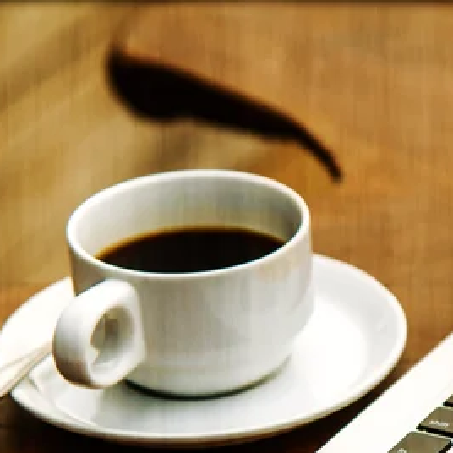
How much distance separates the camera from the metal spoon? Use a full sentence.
Looking through the camera, the metal spoon is about 596 mm away.

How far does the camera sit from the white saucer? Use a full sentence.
In camera coordinates, the white saucer has a depth of 593 mm.

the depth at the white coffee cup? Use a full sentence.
From the lens, the white coffee cup is about 572 mm away.

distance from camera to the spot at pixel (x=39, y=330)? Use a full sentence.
The camera is separated from the spot at pixel (x=39, y=330) by 639 mm.

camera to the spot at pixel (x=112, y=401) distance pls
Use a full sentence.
The spot at pixel (x=112, y=401) has a depth from the camera of 602 mm.

